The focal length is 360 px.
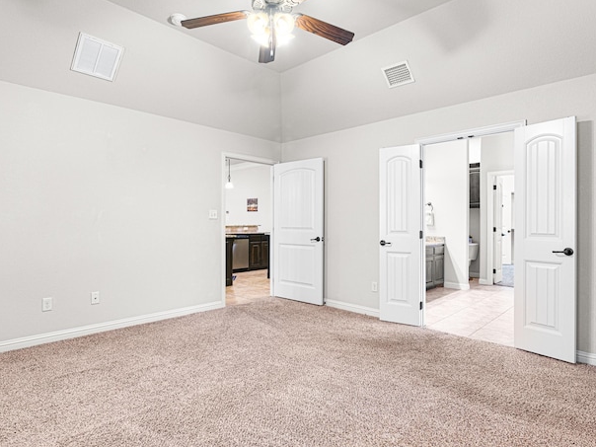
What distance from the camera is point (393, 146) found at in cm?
448

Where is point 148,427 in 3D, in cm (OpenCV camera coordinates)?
(-88, 120, 207)

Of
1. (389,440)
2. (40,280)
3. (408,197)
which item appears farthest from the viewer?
(408,197)

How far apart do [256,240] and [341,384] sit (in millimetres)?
6150

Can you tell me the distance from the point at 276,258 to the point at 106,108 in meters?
3.11

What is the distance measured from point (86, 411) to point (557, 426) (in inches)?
113

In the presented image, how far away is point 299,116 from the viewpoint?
5.20m

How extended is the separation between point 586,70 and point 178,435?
13.8ft

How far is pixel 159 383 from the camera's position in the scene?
8.70ft

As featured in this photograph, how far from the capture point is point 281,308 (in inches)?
196

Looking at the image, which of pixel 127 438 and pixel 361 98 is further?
pixel 361 98

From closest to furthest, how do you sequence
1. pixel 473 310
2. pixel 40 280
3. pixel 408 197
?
1. pixel 40 280
2. pixel 408 197
3. pixel 473 310

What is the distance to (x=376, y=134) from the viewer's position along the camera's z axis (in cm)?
465

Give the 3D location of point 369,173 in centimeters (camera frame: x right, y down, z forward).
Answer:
(94, -66, 470)

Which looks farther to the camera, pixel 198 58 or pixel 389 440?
pixel 198 58

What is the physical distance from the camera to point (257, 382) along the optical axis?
2.67 meters

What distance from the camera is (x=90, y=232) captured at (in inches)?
150

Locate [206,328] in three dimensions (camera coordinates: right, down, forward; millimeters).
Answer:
(-1050, 1203, 4067)

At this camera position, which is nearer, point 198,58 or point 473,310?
point 198,58

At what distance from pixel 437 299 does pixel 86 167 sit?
5242mm

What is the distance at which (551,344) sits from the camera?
319cm

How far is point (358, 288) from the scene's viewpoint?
4794mm

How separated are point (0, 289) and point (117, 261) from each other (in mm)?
1056
